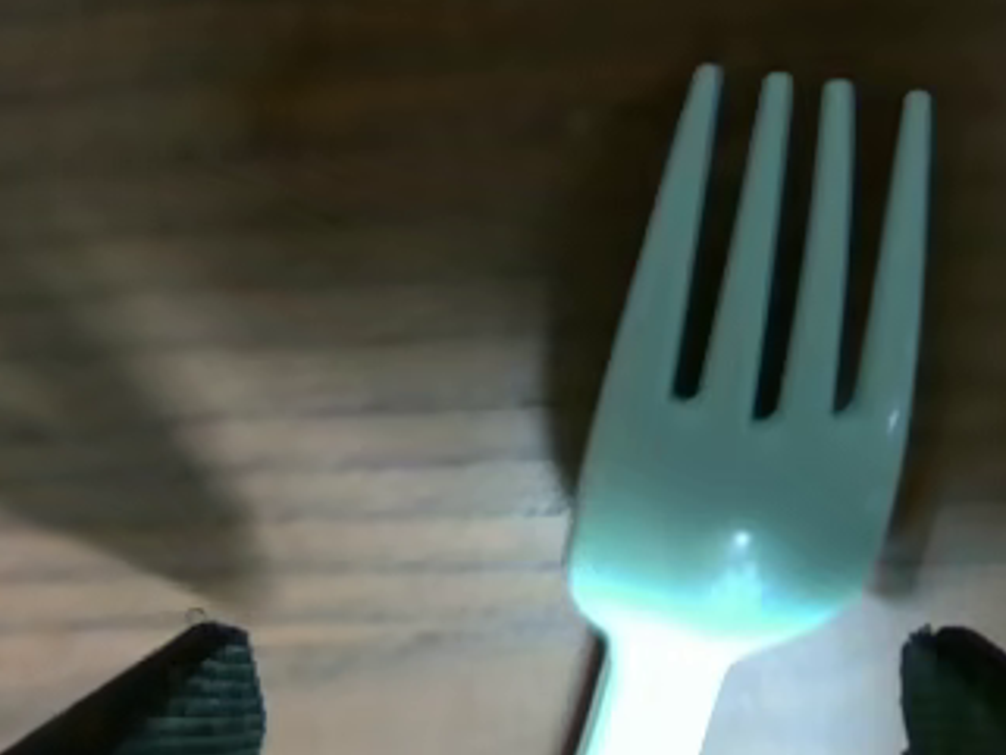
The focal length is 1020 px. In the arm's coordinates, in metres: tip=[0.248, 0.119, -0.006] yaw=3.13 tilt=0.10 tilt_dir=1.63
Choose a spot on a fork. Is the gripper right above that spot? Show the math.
Fork: at (738, 499)
Where the gripper would land: (557, 607)
Offset right in the image ≈ 0.014 m
Offset up in the image ≈ 0.028 m
Image right, in the arm's axes = (cos(yaw), sin(yaw)) = (cos(3.13), sin(3.13)) = (-1.000, 0.012)
Image up, in the arm's axes = (-sin(yaw), cos(yaw)) = (-0.012, -1.000)
Move = offset right × image right + offset up × image up = 0.014 × (-1.000, 0.012) + 0.028 × (-0.012, -1.000) = (-0.014, -0.028) m
Goal = tip + move = (0.248, 0.119) + (-0.014, -0.028) = (0.234, 0.091) m
Distance to move = √((-0.014)² + (-0.028)²) = 0.031 m
Lined up (within 0.02 m)? 0.031 ≥ 0.02, so no
